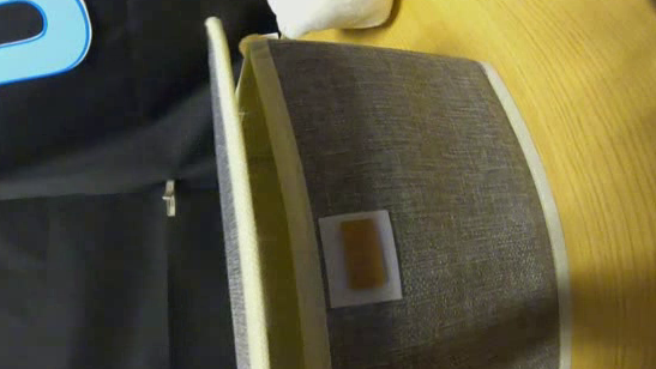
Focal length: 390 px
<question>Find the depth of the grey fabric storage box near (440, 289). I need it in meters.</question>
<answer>Around 0.167 meters.</answer>
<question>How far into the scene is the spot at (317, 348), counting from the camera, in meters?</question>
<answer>Around 0.140 meters.</answer>
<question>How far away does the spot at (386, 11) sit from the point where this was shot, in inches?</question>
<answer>Around 13.2 inches.</answer>
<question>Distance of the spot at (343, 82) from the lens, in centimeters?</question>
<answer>Around 19.8 centimeters.</answer>
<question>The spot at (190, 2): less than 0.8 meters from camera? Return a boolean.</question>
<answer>True</answer>
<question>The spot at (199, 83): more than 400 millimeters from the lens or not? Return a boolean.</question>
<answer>True</answer>
